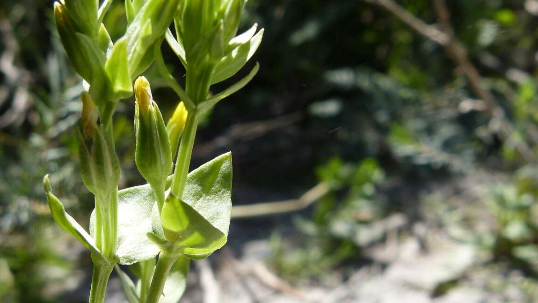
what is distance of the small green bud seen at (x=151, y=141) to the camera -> 11.9 cm
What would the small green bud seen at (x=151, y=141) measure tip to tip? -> 2.0 cm
